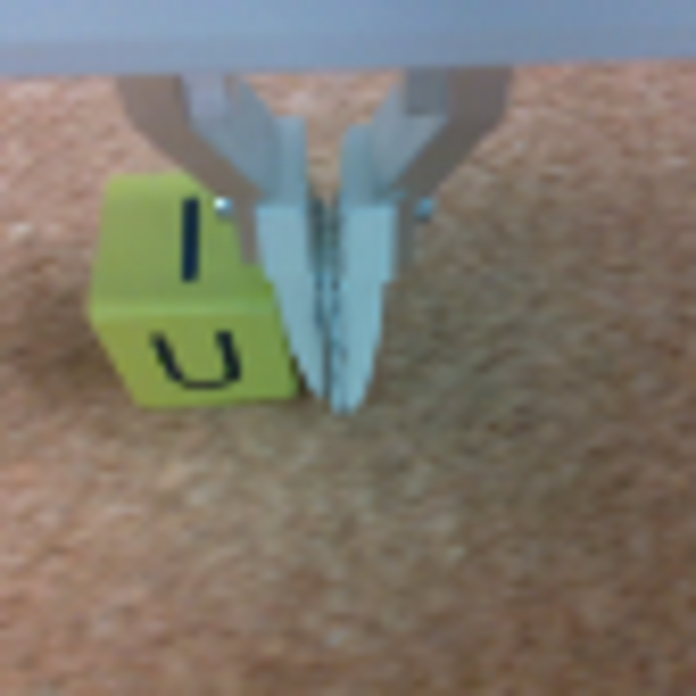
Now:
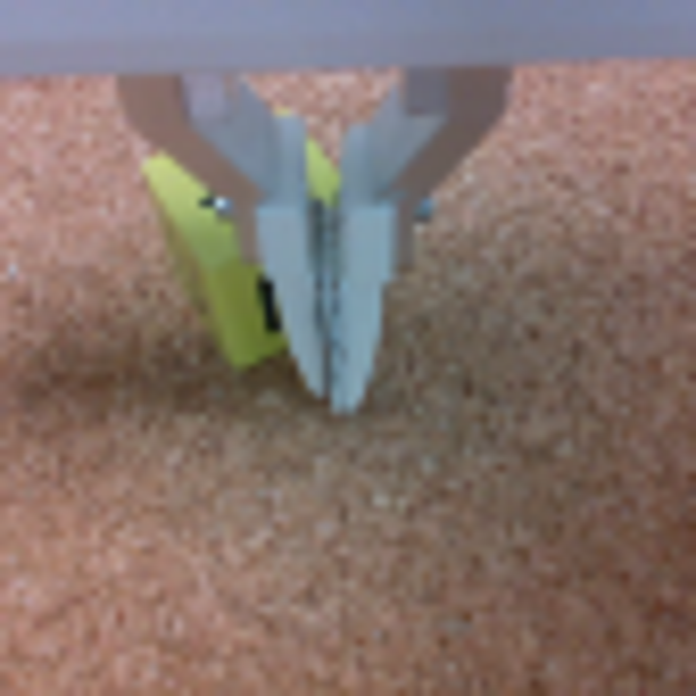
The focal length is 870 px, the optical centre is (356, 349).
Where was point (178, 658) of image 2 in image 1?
out of view
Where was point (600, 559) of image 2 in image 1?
[201, 615]
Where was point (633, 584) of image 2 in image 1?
[229, 641]
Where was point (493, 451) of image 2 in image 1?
[116, 500]
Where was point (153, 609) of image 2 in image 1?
out of view
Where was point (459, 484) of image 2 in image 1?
[72, 538]
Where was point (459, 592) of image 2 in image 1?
[44, 659]
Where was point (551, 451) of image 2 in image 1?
[176, 498]
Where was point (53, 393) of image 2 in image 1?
out of view
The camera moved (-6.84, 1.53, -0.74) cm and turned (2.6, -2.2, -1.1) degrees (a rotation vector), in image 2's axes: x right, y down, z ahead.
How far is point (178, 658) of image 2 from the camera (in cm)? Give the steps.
Same point in image 1: out of view, so can't triangulate
Depth by eye ≈ 15.4 cm
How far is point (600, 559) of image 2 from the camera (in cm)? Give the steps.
Same point in image 1: (201, 615)
Lens distortion: small
Without the rotation = (201, 615) rotated by (-2.6, 2.2, 1.1) degrees = (228, 654)
Shift in x = 228 - 600 = -372 px
Pixels from centre = 228 - 356 = -128 px
Depth = (focal length × move right - pixels from centre × move ahead) / shift = (870 × (-6.84) - (-128) × (-0.74)) / (-372) = (-5950.8 - 94.72) / (-372) = -6045.52 / (-372) = 16.3 cm
